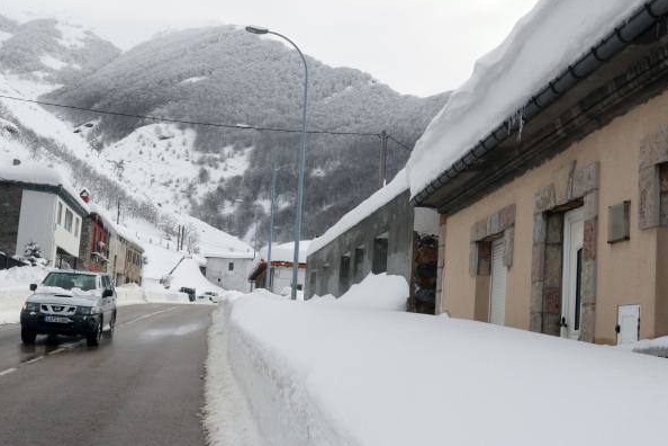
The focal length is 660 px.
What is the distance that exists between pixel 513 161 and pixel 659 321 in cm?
382

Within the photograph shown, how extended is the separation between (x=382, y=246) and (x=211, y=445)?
439 inches

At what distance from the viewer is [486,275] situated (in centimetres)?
1058

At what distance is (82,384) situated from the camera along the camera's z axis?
9.26 metres

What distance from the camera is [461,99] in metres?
8.95

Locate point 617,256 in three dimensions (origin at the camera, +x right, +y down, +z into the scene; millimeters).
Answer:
(2736, 323, 6370)

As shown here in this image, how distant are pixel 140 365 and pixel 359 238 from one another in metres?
8.40

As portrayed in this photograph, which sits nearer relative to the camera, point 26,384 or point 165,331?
point 26,384

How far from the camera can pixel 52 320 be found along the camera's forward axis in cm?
1442

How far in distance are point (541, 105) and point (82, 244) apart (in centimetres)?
4568

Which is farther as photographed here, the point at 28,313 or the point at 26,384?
the point at 28,313

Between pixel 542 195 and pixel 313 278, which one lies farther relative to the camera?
pixel 313 278

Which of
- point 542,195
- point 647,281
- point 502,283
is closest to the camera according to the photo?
point 647,281

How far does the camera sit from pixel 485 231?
1028 centimetres

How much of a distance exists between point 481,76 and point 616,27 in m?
3.06

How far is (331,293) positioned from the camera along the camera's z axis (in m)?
22.9

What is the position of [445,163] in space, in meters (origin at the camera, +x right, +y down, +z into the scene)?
(1.70, -0.89, 10.07)

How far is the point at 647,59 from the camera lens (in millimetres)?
5815

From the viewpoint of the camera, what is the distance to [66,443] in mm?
5886

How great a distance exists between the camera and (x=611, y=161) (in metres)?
6.67

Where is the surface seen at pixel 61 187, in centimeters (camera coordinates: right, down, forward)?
(-1597, -206, 3845)

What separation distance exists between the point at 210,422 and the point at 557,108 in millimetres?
5036

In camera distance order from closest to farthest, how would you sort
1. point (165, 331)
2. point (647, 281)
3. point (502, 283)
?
point (647, 281), point (502, 283), point (165, 331)
